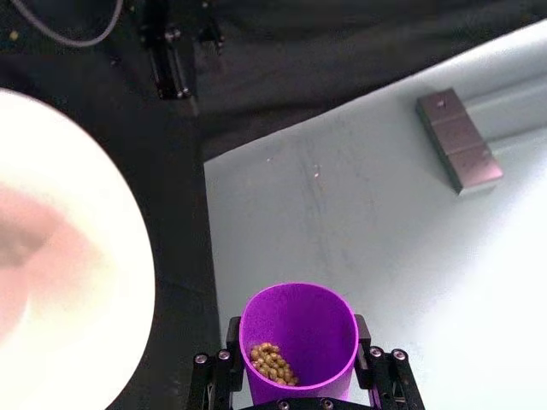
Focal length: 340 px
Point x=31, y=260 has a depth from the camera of 19.3 cm.
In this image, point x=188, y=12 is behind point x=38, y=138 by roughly 11.8 cm.
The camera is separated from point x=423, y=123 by 83.8 cm.
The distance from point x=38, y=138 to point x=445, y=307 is 72.0 cm.
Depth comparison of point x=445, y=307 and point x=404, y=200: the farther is point x=404, y=200.
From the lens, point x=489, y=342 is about 62.3 cm away.
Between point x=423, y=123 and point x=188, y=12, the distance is 71.9 cm.
